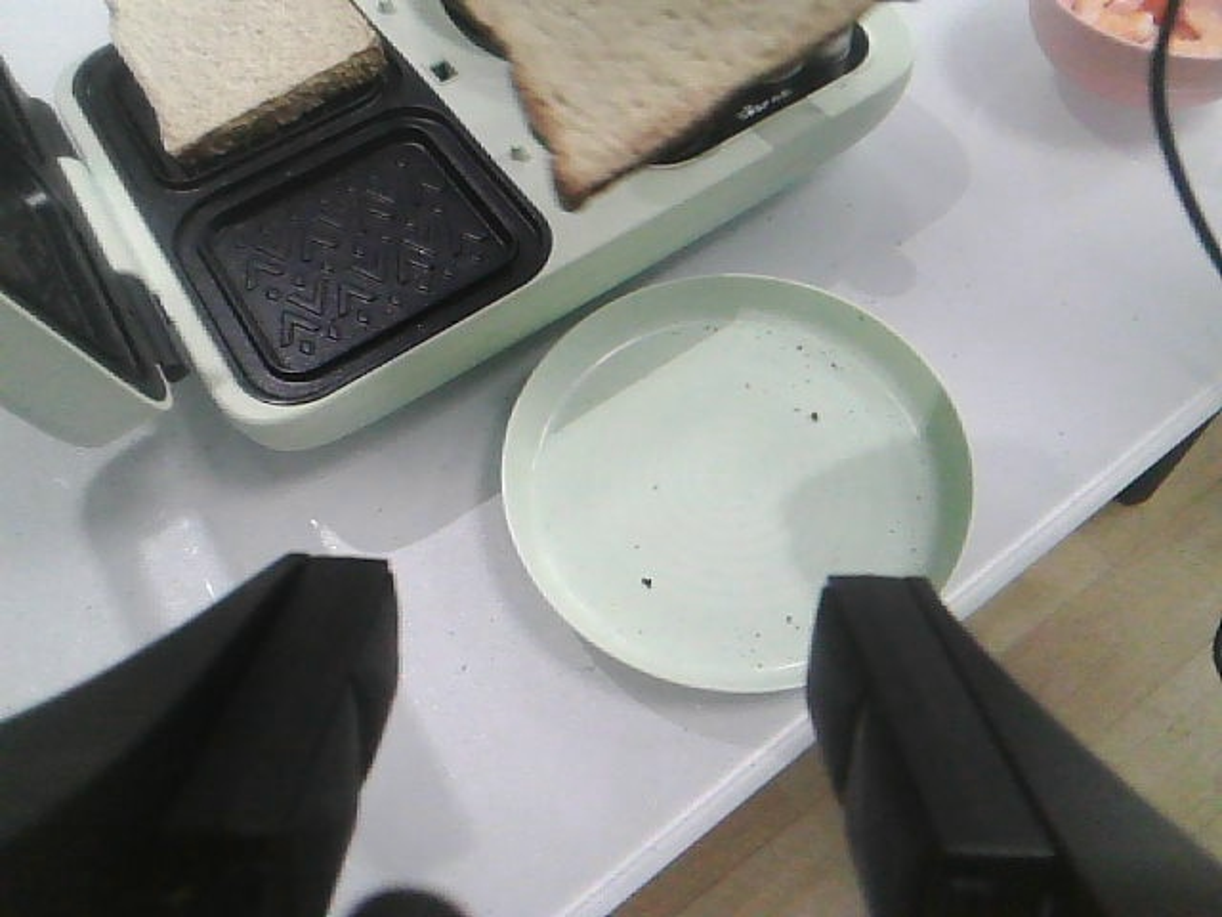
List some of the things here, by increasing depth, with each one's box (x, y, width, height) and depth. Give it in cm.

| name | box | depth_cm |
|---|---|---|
| bread slice | [451, 0, 422, 208] | 21.4 |
| light green plate | [502, 275, 470, 417] | 38.8 |
| white sandwich maker | [0, 0, 913, 449] | 38.8 |
| bread slice | [107, 0, 279, 160] | 41.8 |
| pink bowl | [1029, 0, 193, 107] | 44.0 |

